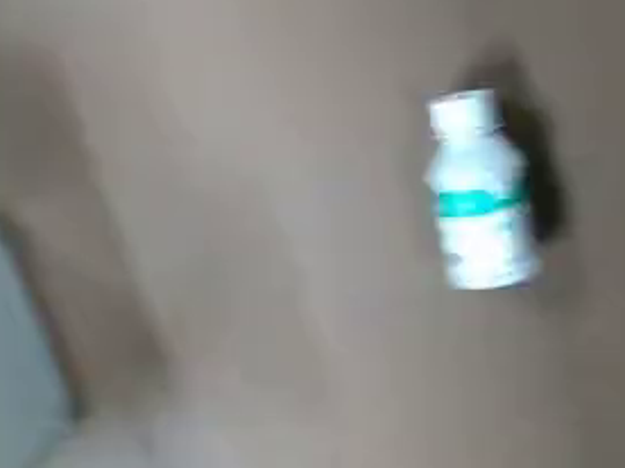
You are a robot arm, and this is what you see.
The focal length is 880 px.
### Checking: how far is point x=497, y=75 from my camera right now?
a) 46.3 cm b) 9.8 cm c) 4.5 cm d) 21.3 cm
a

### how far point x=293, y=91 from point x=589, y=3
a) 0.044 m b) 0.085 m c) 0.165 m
c

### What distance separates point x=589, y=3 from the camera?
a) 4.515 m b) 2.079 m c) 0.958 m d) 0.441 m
d

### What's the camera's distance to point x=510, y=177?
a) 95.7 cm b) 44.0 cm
b

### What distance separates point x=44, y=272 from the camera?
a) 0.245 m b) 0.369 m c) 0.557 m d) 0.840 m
c

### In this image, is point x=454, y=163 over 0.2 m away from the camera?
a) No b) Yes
b

